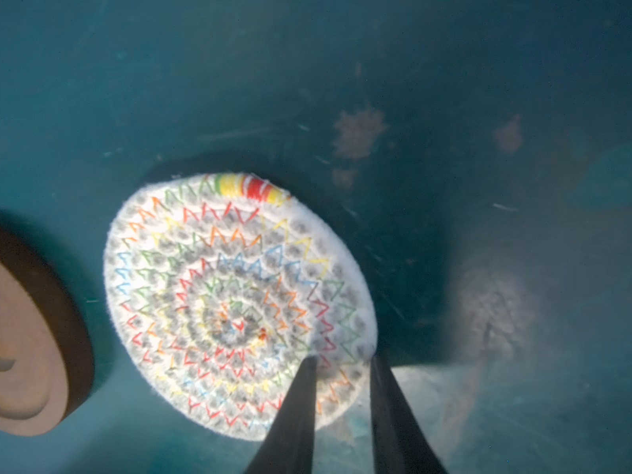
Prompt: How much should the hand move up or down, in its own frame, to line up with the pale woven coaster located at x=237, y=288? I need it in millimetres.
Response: Up: 26 millimetres

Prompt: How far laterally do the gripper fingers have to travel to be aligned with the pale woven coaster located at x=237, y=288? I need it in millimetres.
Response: Left: 34 millimetres

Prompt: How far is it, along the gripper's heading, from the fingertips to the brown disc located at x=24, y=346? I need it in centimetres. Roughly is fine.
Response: 3 centimetres

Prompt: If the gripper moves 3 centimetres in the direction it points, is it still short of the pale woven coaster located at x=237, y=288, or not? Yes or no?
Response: No

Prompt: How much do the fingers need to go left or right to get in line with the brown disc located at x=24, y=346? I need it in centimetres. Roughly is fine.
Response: Left: 15 centimetres

